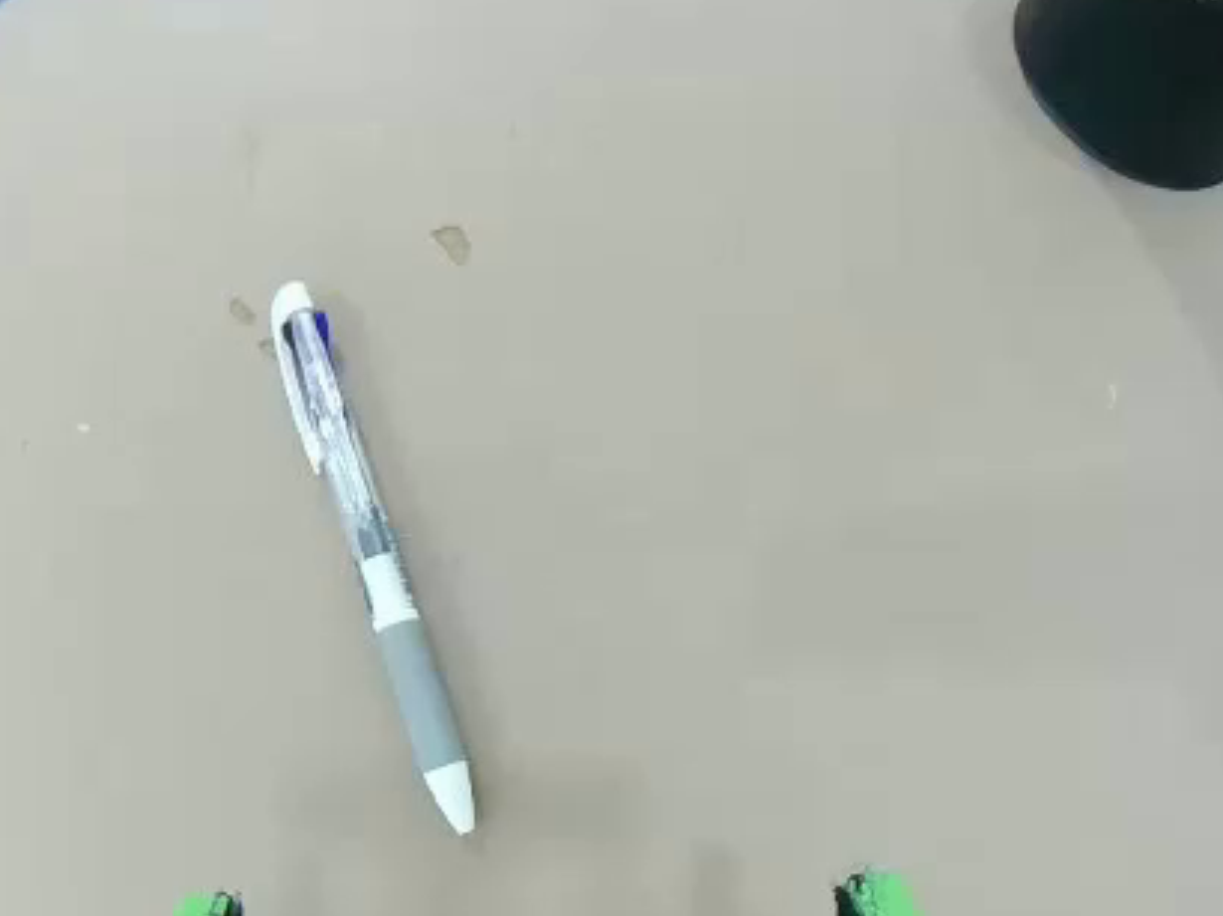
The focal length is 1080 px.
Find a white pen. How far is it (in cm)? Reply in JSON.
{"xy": [368, 556], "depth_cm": 25.4}
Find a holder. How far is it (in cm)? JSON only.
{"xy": [1200, 19], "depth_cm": 17.4}
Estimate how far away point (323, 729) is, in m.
0.257
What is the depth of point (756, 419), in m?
0.250
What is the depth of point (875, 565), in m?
0.242
